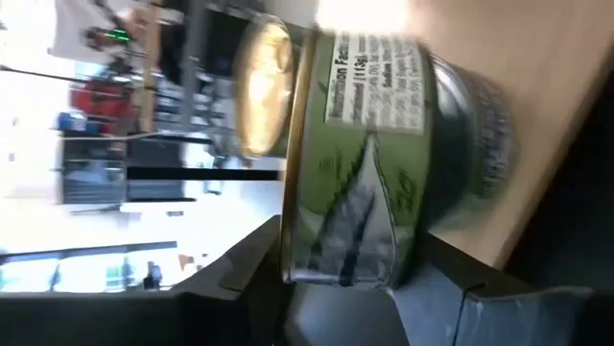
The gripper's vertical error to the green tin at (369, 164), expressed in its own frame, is 0.032 metres up.
